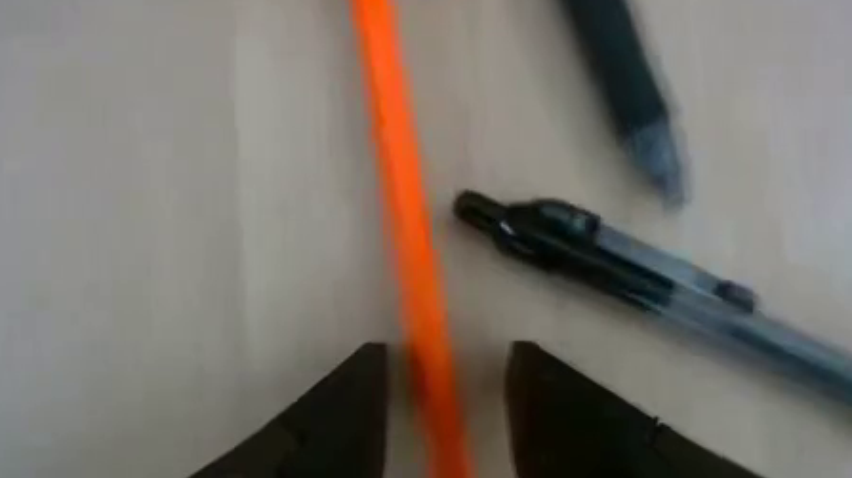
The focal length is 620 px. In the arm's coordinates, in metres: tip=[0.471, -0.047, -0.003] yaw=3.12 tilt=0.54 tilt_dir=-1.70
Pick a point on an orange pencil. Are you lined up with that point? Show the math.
Orange pencil: at (406, 258)
Spot straight below the gripper: (449, 370)
Offset right in the image ~ -0.008 m
Offset up in the image ~ 0.020 m
Image right, in the arm's axes = (cos(yaw), sin(yaw)) = (cos(3.12), sin(3.12)) = (-1.000, 0.022)
Image up, in the arm's axes = (-sin(yaw), cos(yaw)) = (-0.022, -1.000)
Move = offset right * image right + offset up * image up = -0.008 * (-1.000, 0.022) + 0.020 * (-0.022, -1.000) = (0.008, -0.020) m
Target = tip + move = (0.471, -0.047) + (0.008, -0.020) = (0.479, -0.067) m
Distance to move = sqrt(0.008**2 + (-0.020)**2) = 0.022 m
Lined up (within 0.02 m)? 0.022 >= 0.02, so no
